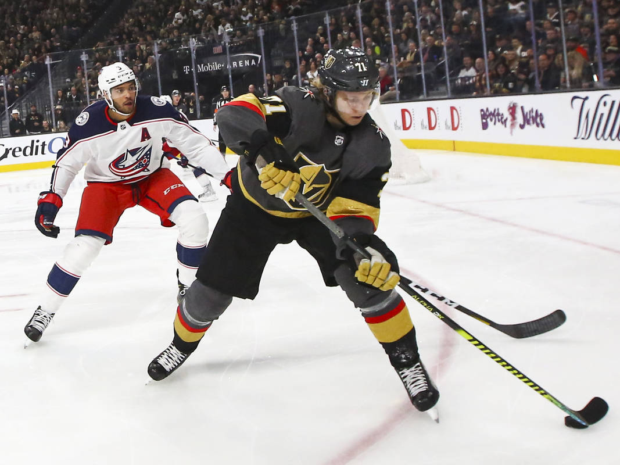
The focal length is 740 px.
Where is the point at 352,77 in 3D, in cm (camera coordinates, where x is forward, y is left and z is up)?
(195, -11, 41)

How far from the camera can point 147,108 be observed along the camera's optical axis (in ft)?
10.6

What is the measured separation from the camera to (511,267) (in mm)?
3734

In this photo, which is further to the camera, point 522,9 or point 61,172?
point 522,9

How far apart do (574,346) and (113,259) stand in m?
2.98

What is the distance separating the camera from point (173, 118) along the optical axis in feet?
10.8

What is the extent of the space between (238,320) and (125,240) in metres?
2.31

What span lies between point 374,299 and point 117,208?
5.02 feet

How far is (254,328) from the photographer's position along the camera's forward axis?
10.0 ft

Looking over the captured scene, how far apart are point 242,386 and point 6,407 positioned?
2.45ft

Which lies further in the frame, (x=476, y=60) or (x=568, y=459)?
(x=476, y=60)

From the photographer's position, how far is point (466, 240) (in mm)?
4410

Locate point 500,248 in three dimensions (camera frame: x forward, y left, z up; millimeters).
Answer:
(4152, -1066, -89)

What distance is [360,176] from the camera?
2.08m

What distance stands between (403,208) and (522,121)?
10.7 feet

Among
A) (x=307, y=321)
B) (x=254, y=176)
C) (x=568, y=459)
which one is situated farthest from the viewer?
(x=307, y=321)

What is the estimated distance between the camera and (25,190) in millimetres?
9311

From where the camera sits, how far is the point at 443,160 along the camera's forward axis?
8870 mm

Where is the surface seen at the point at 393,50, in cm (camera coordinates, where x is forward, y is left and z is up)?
(1093, -122, 267)

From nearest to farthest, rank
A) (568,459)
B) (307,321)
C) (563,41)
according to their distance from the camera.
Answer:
(568,459)
(307,321)
(563,41)

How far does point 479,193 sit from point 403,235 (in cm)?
167

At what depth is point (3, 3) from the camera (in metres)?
18.6

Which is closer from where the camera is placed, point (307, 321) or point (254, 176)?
point (254, 176)
